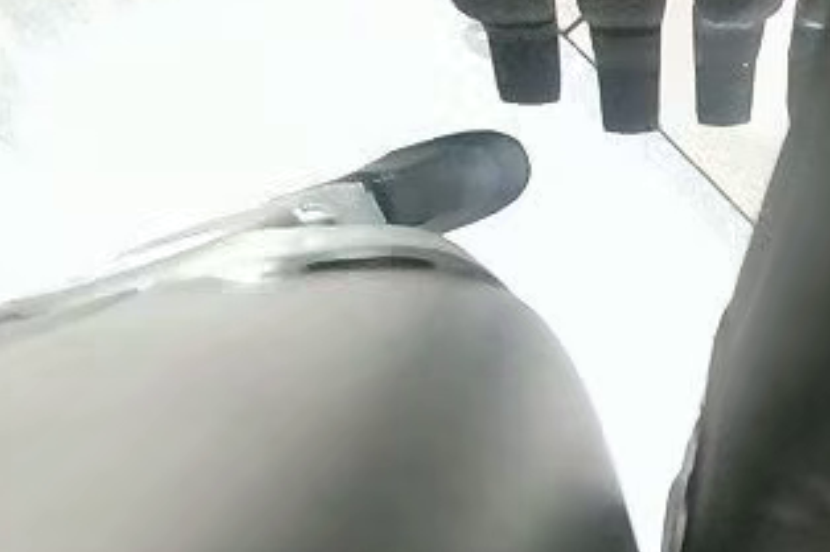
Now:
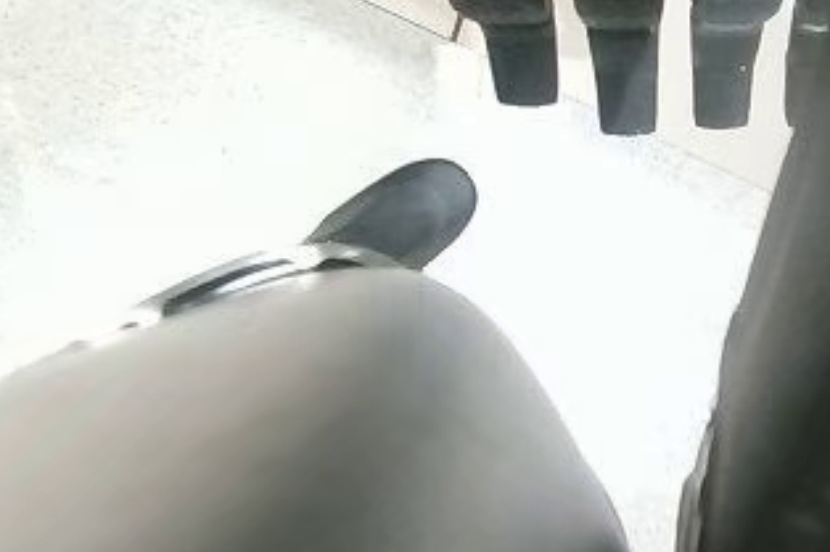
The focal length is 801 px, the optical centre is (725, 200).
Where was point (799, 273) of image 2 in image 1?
on the gripper
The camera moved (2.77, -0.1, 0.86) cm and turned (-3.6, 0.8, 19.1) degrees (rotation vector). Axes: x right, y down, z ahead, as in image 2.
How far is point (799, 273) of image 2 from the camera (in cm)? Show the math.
Match in image 1: it moves with the camera, so can't triangulate
Depth by eye ≈ 6.8 cm
